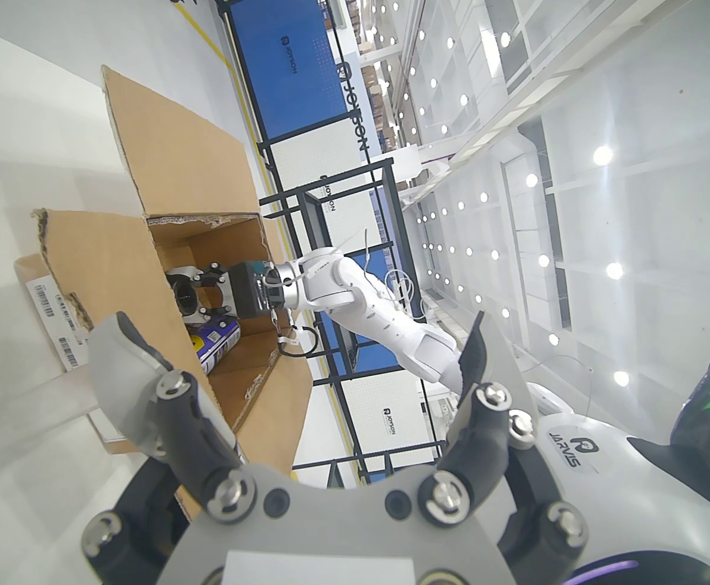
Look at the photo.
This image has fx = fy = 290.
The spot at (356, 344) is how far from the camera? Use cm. 144.4 cm
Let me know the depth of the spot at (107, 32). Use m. 1.232 m
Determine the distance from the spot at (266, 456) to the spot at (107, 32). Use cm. 206.4 cm
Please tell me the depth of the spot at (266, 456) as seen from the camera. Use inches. 12.9 in
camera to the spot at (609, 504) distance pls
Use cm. 31.8 cm
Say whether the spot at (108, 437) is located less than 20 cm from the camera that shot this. No
